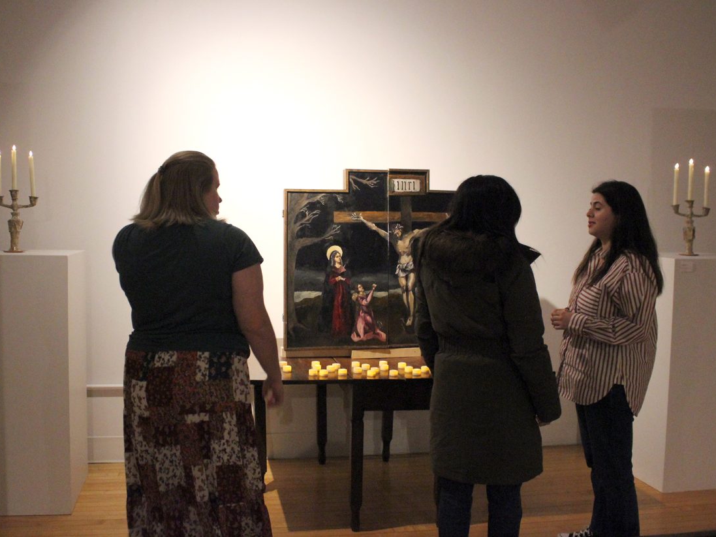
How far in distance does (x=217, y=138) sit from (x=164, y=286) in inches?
85.8

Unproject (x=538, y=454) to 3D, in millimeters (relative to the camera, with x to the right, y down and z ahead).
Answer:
(593, 612, 2431)

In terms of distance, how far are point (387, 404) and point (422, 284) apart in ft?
3.77

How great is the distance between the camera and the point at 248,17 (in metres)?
4.23

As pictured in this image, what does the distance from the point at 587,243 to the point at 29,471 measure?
347 centimetres

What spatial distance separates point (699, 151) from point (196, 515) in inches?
157

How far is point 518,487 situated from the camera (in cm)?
247

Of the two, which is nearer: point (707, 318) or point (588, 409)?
point (588, 409)

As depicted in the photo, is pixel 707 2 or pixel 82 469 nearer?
pixel 82 469

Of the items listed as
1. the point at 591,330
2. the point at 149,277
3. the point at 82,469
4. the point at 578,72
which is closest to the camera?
the point at 149,277

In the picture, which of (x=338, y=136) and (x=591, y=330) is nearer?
(x=591, y=330)

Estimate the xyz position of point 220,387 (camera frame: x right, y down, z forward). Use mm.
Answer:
(-431, 374, 2303)

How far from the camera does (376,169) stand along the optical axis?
14.3ft

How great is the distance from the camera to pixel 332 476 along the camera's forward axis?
416 cm

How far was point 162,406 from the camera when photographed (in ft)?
7.50

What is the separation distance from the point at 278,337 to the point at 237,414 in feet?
6.70

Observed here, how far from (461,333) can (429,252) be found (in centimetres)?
28

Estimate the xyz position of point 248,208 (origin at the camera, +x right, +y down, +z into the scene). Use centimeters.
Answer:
(-64, -35, 431)

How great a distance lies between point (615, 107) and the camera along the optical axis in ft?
15.3

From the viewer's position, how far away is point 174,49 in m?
4.18

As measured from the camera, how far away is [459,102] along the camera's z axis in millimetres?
4501

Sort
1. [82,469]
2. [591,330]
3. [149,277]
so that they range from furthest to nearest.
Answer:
[82,469] > [591,330] > [149,277]

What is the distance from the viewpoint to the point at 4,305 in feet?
11.5
